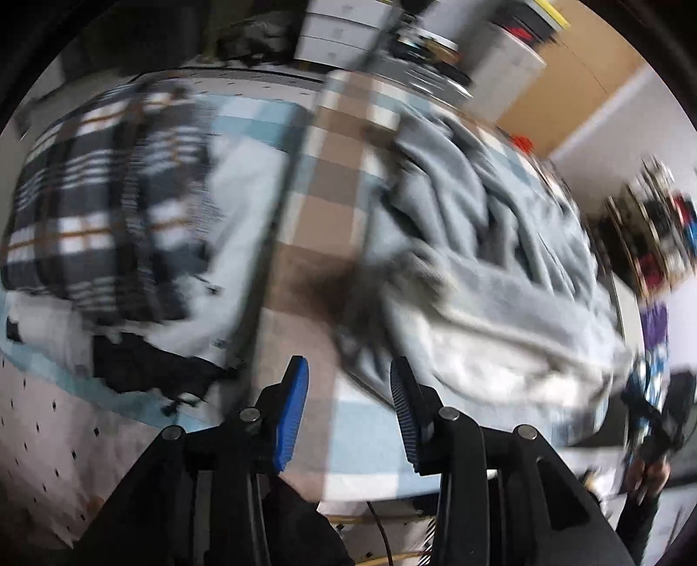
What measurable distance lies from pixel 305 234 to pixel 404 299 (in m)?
0.100

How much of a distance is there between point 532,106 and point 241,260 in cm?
224.5

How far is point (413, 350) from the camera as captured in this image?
180 mm

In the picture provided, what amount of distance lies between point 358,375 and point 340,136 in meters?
0.267

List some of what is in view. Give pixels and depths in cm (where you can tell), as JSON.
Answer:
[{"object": "crumpled grey garment", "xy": [488, 244], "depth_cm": 24.8}, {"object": "plaid garment", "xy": [96, 208]}, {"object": "checked bed cover", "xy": [322, 183], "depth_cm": 24.6}]

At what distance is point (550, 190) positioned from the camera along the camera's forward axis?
1.456ft

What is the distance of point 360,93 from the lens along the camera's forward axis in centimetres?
33.7

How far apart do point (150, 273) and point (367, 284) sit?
0.156m

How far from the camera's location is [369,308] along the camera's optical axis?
0.204m

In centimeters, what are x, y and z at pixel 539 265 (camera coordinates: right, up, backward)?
(20.8, 3.5, -23.3)

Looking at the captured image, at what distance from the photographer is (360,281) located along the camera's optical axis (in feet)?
0.712

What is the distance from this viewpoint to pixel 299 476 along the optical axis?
6.18 inches

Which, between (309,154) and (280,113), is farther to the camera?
(280,113)

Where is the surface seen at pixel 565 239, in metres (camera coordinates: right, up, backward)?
(0.343, 0.092, -0.307)

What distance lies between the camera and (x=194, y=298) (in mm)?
199

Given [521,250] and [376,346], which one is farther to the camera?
[521,250]

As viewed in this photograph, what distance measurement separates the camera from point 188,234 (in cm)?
13.3
